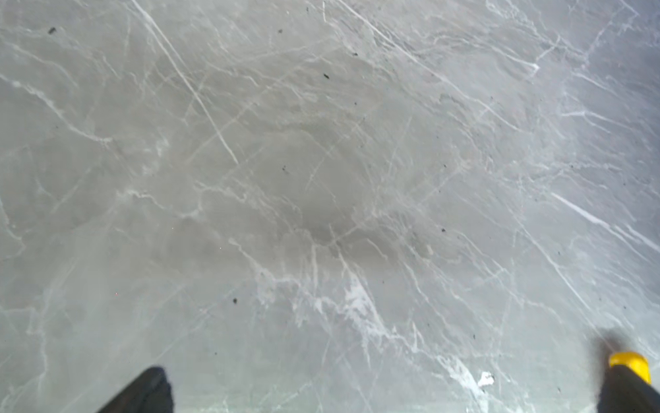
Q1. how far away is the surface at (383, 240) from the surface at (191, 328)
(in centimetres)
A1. 9.8

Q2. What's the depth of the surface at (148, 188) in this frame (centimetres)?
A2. 24.1

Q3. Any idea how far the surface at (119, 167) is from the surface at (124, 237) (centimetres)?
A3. 3.4

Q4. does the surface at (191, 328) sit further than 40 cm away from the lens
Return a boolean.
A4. false

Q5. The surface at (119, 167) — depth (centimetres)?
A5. 24.4

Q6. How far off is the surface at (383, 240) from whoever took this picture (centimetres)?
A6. 22.5

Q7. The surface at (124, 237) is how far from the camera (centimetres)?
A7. 24.0

